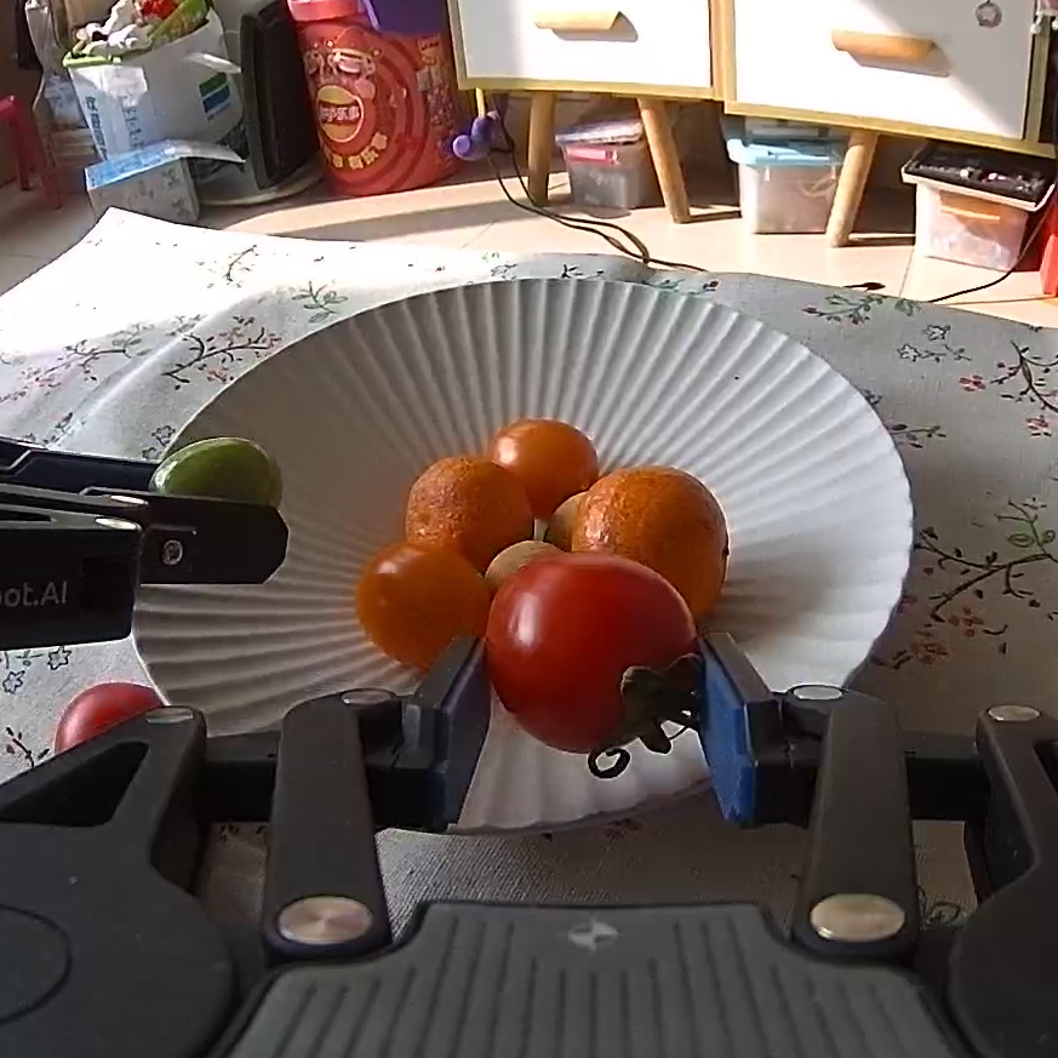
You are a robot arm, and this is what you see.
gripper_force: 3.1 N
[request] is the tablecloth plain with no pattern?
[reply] No, it has a floral branch print.
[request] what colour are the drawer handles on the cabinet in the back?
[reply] They're a light wood tan colour.
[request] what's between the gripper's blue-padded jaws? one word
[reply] Tomato.
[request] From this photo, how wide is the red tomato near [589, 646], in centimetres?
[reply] About 3.1 cm
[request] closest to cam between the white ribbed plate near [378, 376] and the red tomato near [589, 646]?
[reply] The red tomato
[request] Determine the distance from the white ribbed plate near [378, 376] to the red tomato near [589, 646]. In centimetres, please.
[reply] About 18.1 cm
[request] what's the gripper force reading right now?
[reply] The gripper force reads 3.1 N.
